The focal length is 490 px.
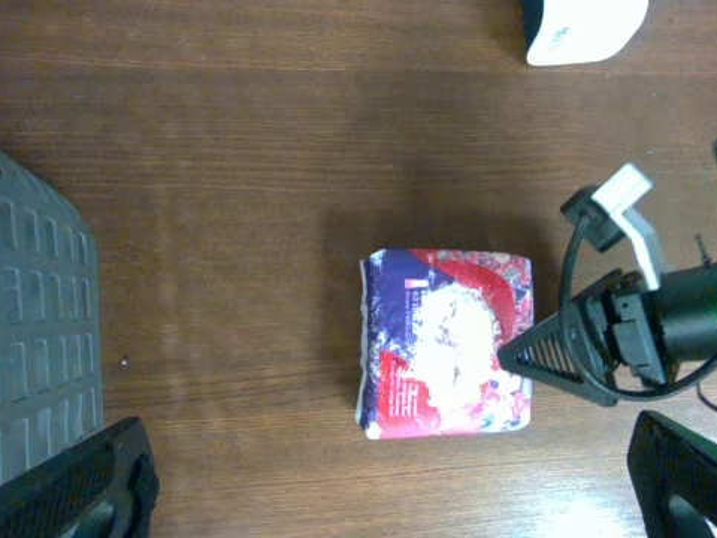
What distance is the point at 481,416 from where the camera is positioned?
342 millimetres

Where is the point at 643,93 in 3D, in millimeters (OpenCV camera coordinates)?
(264, -163, 428)

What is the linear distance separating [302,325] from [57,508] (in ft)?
1.043

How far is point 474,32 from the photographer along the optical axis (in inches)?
16.63

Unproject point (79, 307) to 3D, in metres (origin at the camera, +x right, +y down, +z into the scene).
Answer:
(-0.190, 0.026, 0.345)

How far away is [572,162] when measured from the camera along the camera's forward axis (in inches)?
16.49

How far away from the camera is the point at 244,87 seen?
406mm

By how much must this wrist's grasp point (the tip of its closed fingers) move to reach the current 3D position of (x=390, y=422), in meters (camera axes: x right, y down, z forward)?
(0.017, 0.073, 0.243)

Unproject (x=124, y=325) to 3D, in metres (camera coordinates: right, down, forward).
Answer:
(-0.179, 0.043, 0.386)

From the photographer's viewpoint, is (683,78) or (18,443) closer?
(18,443)

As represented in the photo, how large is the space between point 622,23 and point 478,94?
0.126m

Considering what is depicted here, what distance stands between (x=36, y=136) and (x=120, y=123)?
6.2cm

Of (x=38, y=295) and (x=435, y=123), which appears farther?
(x=435, y=123)

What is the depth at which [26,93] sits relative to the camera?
0.395 m

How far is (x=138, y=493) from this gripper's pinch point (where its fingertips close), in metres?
0.050

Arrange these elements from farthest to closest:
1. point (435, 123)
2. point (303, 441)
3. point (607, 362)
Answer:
point (435, 123) → point (303, 441) → point (607, 362)

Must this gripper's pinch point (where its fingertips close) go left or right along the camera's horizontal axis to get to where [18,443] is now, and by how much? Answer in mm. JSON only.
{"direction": "left", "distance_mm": 171}

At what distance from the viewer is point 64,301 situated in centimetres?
32.1

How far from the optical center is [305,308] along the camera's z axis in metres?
0.395

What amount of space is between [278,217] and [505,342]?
0.665ft

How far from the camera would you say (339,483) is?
385 mm

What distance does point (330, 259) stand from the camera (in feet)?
1.309

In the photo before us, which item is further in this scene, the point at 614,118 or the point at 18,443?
the point at 614,118

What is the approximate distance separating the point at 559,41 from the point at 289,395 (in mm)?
364

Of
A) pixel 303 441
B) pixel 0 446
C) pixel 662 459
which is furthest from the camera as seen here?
pixel 303 441

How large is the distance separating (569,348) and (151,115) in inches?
14.04

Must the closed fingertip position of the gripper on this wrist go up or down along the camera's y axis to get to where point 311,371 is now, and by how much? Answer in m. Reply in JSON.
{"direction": "down", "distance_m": 0.048}
